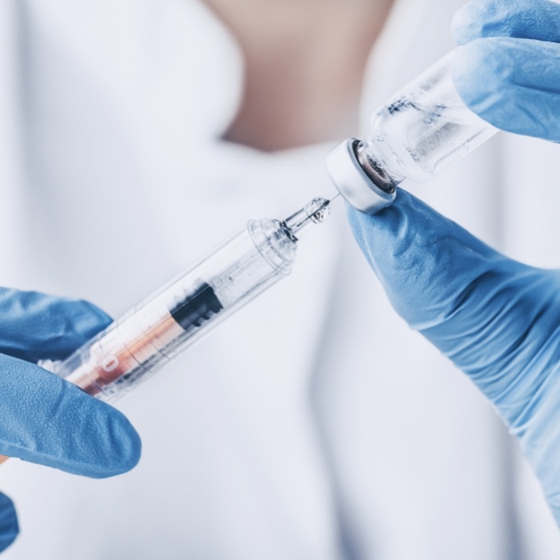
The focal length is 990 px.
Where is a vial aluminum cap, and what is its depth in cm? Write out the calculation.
Pixel: (356, 180)
Edges: (333, 150), (379, 210)
Apparent size = sqrt((379 - 333)^2 + (210 - 150)^2) = 76 px
Physical size: about 1.7 cm
Distance from the camera = focal length * physical size / apparent size = 990 * 1.7 / 76 = 22.1 cm
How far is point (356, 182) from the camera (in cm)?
21.9
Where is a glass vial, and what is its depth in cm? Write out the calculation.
Pixel: (411, 137)
Edges: (339, 190), (461, 100)
Apparent size = sqrt((461 - 339)^2 + (190 - 100)^2) = 152 px
Physical size: about 3.3 cm
Distance from the camera = focal length * physical size / apparent size = 990 * 3.3 / 152 = 21.5 cm
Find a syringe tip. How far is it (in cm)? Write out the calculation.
Pixel: (306, 218)
Edges: (287, 232), (329, 202)
Apparent size = sqrt((329 - 287)^2 + (232 - 202)^2) = 52 px
Physical size: about 1.2 cm
Distance from the camera = focal length * physical size / apparent size = 990 * 1.2 / 52 = 22.8 cm
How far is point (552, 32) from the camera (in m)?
0.23
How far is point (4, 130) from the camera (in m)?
0.30
